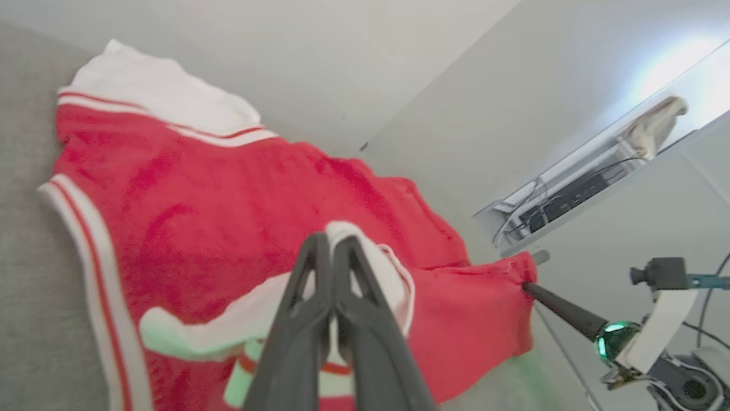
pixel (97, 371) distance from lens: 6.4 inches
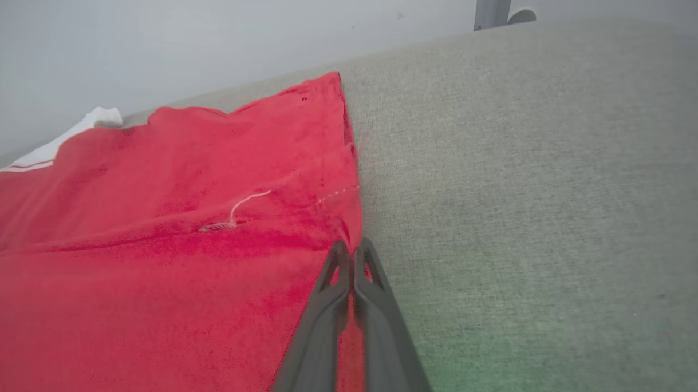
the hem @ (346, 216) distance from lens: 6.3 inches
